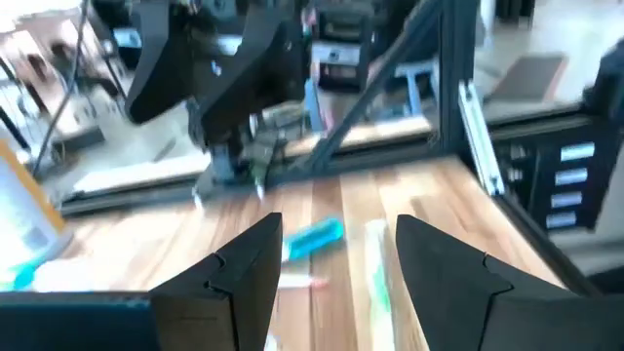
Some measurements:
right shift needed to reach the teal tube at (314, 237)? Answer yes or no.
No
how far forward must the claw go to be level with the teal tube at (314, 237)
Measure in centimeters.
22.4
